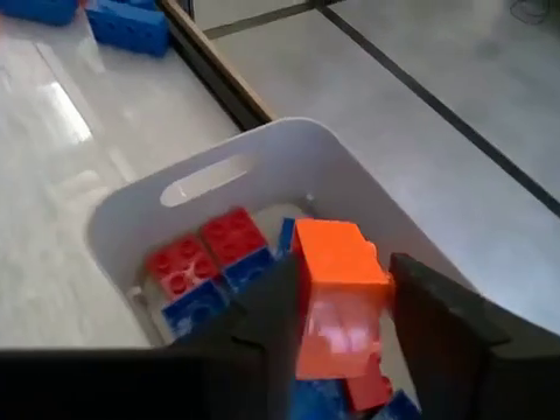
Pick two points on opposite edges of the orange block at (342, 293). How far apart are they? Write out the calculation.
True size ≈ 4.4 cm
Endpoints: (341, 222), (344, 377)
Apparent size = √((344 - 341)² + (377 - 222)²) = 155 px
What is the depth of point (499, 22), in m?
2.177
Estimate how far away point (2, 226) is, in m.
0.245
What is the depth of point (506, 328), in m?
0.063
